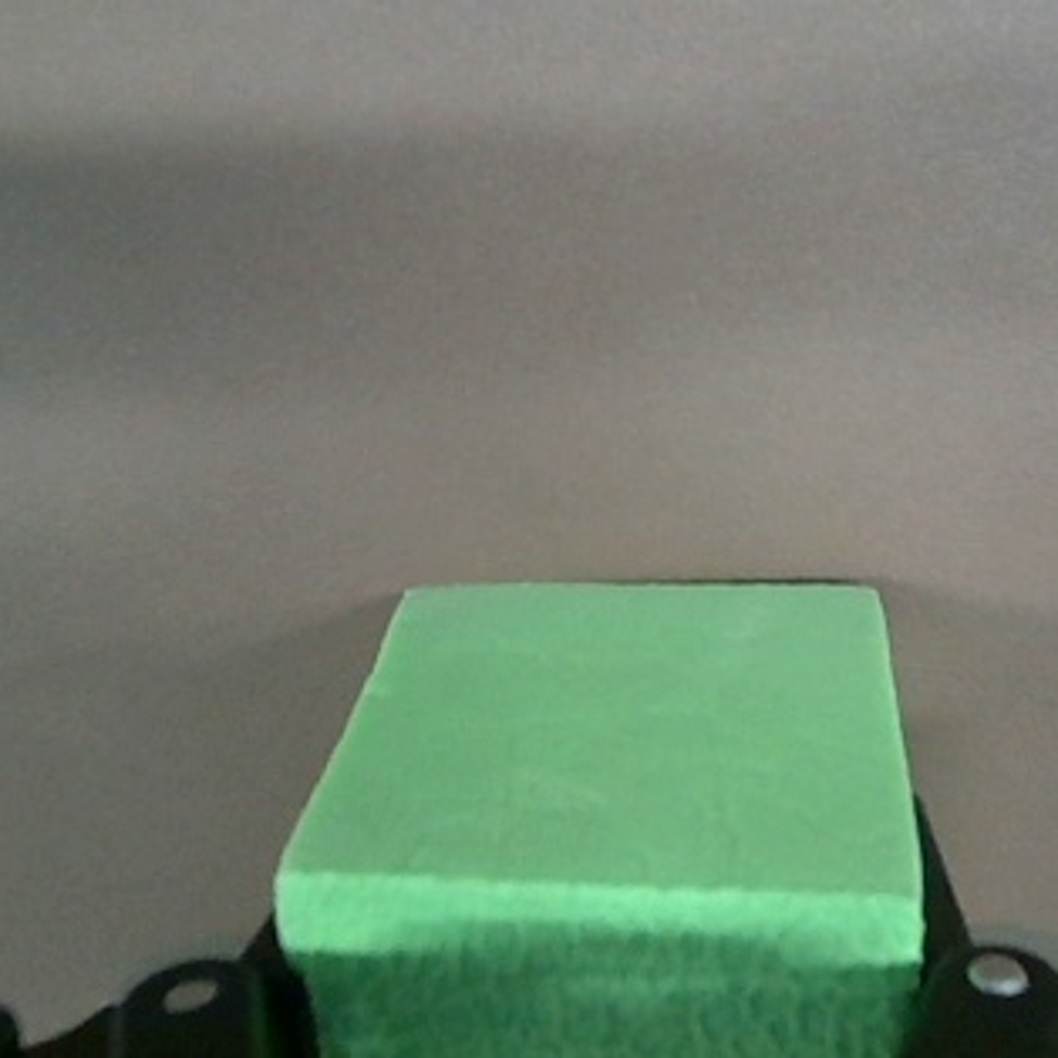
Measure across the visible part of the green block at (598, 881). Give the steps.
Real size ~ 5.5 cm
Opposite edges: (277, 881), (918, 881)
Size in the image = 918 - 277 = 641 px
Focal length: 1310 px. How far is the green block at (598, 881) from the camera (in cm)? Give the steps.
Distance from the camera = focal length * real size / size in the image = 1310 * 5.5 / 641 = 11.2 cm
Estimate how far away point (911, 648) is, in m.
0.169
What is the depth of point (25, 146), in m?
0.147
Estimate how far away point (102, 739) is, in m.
0.165
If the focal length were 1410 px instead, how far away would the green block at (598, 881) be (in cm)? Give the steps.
Distance from the camera = focal length * real size / size in the image = 1410 * 5.5 / 641 = 12.1 cm
